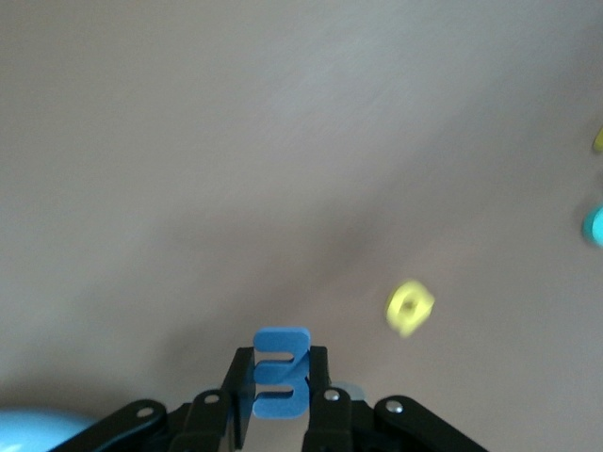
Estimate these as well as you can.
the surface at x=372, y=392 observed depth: 24.3 cm
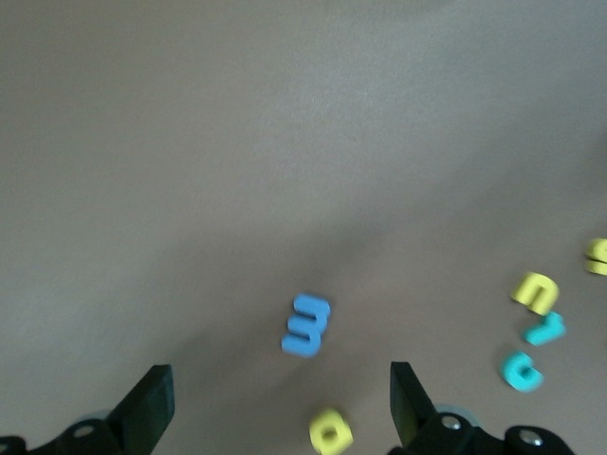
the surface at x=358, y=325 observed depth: 24.4 cm
